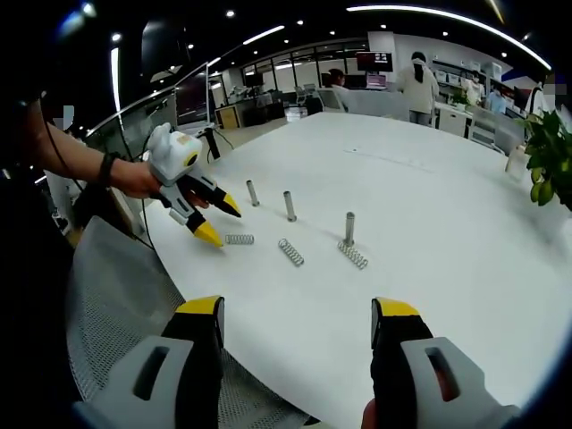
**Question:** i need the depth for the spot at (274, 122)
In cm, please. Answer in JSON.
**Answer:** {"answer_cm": 430.1}

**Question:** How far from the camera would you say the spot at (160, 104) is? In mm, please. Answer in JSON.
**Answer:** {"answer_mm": 4124}

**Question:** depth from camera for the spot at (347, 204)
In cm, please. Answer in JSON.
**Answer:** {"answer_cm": 35.4}

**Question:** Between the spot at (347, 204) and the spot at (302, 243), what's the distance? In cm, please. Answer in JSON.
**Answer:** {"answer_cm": 12.5}

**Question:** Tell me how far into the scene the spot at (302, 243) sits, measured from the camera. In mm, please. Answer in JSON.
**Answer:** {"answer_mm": 297}

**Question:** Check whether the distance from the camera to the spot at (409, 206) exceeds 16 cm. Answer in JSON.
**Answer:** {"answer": true}

